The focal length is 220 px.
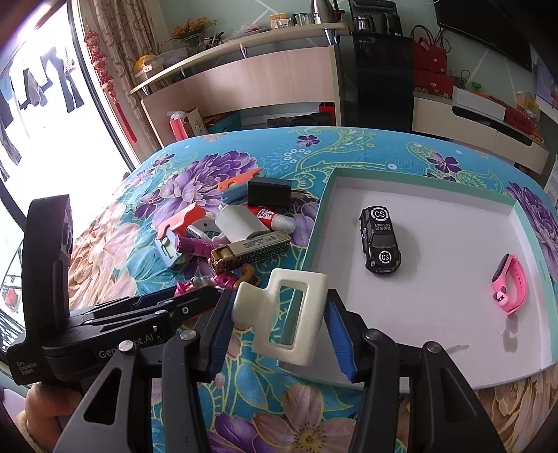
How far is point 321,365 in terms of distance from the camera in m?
0.140

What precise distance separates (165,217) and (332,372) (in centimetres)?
30.5

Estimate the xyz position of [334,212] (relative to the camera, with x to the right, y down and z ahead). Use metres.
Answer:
(0.065, -0.031, 0.240)

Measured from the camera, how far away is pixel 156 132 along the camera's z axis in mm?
1209

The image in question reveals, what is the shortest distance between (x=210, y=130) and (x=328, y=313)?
65.64 inches

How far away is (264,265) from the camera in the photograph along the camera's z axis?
0.214m

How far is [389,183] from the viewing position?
236 millimetres

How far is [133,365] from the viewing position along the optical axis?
5.4 centimetres

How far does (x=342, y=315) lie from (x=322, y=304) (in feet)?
0.050

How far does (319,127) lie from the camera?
393 millimetres

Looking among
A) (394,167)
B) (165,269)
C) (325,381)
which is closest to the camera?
(325,381)

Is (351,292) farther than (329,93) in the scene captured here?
No

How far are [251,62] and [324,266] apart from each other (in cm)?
151.7

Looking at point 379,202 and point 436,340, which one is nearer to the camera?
point 436,340

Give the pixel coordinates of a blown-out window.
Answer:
(52, 115)

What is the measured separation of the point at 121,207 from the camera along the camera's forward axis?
0.357m

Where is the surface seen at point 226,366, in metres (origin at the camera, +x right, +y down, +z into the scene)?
(-0.043, 0.105, 0.152)

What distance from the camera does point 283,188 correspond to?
24.1cm
